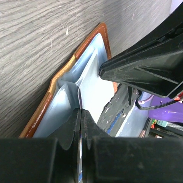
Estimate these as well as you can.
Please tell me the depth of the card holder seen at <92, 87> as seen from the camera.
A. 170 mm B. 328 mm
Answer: A
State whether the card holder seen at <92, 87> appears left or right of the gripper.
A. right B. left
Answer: A
